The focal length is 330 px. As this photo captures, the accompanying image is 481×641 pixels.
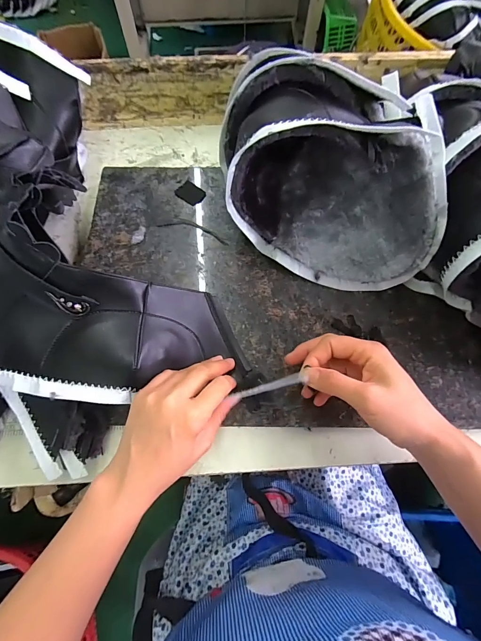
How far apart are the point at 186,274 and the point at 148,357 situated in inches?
5.22

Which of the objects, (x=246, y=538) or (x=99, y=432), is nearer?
(x=99, y=432)

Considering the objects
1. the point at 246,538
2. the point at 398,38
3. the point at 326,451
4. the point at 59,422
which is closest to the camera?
the point at 59,422

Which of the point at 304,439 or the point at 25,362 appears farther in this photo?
the point at 304,439

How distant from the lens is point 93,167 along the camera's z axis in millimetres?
493

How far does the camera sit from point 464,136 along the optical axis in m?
0.310

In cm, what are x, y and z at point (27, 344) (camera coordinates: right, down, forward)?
(-20.0, 2.2, 30.4)

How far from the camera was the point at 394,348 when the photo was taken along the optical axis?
14.86 inches

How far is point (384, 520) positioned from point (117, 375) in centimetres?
40.3

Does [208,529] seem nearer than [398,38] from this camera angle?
Yes

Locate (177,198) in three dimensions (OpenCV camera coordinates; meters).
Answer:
(-0.087, -0.168, 0.450)

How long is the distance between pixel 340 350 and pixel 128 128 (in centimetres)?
48.1

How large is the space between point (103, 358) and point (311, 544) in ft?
1.053

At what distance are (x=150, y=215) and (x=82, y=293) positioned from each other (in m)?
0.179

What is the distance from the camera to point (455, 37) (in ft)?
2.856

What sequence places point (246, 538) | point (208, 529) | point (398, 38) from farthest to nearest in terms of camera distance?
point (398, 38) > point (208, 529) > point (246, 538)

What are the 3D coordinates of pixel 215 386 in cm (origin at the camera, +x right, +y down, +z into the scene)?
(-2.3, 6.0, 29.6)

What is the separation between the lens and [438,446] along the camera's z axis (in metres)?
0.264

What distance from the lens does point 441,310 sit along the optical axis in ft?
1.295

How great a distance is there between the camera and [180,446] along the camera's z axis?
11.01 inches

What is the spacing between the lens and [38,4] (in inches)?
68.12

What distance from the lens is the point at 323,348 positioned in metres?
0.313

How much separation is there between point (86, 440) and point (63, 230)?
289mm
